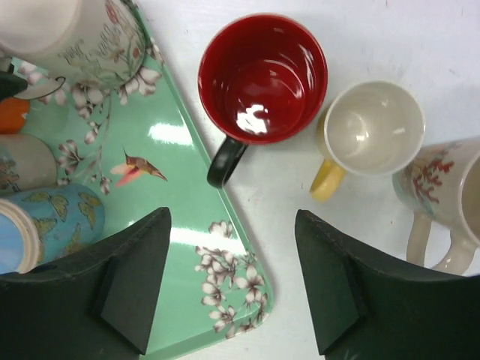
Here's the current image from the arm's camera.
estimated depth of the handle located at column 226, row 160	258 millimeters
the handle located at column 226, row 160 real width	20 millimeters
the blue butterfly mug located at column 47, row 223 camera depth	281 millimeters
